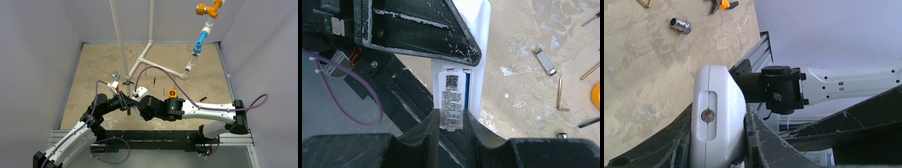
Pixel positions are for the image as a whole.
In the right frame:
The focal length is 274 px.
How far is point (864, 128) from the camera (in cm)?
16.0
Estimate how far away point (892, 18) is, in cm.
70.0
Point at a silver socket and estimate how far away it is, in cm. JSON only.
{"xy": [680, 25], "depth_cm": 39.4}
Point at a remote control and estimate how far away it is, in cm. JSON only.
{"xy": [718, 118], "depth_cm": 10.2}
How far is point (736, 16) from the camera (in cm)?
62.3
